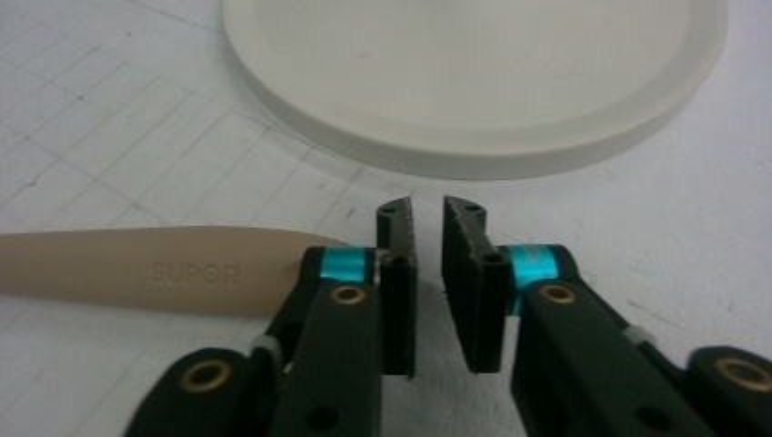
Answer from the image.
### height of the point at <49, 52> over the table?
0.0 cm

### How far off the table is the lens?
10.7 cm

